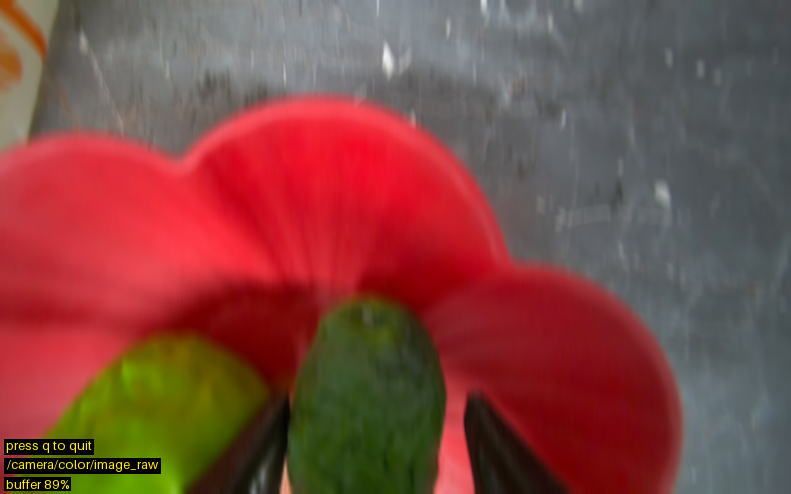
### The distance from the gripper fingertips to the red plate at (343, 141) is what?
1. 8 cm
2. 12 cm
1.

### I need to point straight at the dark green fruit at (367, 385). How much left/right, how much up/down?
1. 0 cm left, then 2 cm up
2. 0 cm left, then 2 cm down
1.

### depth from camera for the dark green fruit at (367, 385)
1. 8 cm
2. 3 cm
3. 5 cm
1.

